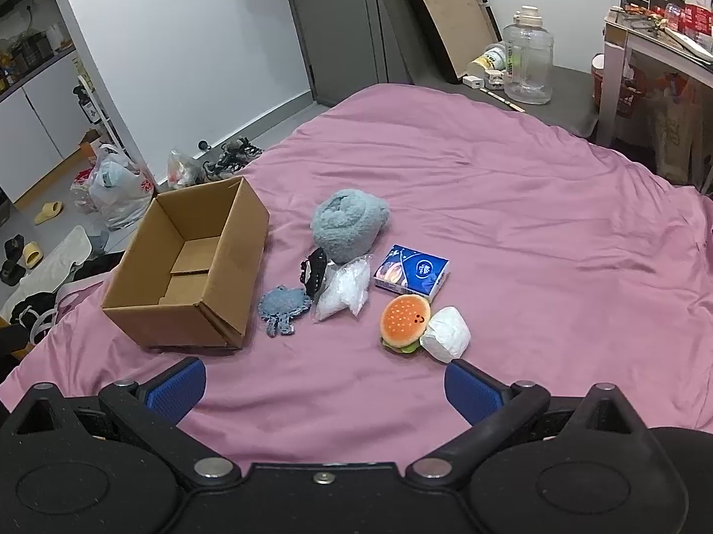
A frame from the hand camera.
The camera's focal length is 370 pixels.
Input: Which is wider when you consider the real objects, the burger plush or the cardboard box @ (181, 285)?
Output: the cardboard box
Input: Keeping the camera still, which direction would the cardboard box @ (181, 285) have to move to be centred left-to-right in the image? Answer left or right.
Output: right
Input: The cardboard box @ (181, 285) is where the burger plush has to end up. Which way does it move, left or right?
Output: left
